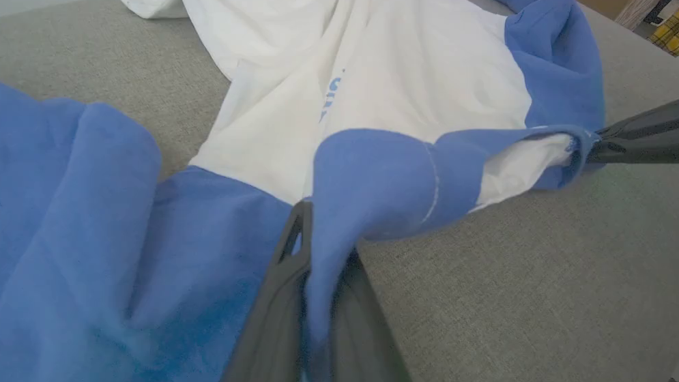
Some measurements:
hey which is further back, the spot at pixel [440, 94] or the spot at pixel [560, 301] Looks like the spot at pixel [440, 94].
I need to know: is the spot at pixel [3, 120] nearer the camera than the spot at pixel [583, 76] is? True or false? True.
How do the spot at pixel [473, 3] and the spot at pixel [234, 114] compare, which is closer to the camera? the spot at pixel [234, 114]
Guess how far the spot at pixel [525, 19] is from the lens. 27.7 centimetres or so.
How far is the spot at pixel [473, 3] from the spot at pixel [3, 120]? About 40.1 centimetres, straight-line.
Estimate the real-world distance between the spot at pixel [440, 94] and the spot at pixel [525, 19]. Roughly 13.9 centimetres.
